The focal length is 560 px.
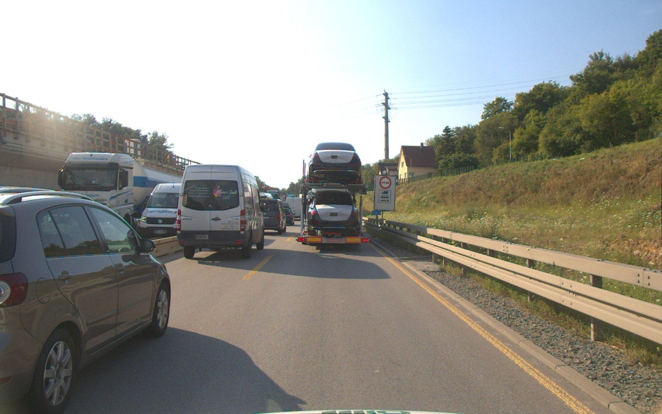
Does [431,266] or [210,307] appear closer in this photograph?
[210,307]

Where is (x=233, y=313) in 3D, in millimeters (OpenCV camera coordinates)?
(-1506, 1532, 8155)

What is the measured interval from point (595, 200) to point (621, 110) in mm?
39219

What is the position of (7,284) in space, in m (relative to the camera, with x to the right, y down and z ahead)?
(-1.99, 0.47, 3.38)

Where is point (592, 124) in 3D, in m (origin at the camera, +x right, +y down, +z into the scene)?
(32.05, -9.47, 69.81)

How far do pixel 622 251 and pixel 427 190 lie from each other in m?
62.8

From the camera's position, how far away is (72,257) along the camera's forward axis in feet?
14.3

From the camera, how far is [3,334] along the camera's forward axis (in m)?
3.29

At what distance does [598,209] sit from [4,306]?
35.1 meters

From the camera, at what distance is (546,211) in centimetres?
3761

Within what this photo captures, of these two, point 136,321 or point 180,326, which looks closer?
point 136,321

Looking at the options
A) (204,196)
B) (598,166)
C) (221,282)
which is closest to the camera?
(221,282)

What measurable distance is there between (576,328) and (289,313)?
3874 mm

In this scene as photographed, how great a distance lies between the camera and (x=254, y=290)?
10.2 m

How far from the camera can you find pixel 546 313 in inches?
300

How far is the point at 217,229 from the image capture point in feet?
49.3

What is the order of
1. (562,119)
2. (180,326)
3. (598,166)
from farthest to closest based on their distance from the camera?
(562,119)
(598,166)
(180,326)

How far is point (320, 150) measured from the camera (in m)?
19.0

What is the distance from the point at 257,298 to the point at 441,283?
3731 millimetres

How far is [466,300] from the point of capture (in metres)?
8.89

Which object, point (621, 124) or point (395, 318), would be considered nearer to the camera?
point (395, 318)

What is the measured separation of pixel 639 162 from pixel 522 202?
34.7 feet

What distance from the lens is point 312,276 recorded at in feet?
40.9
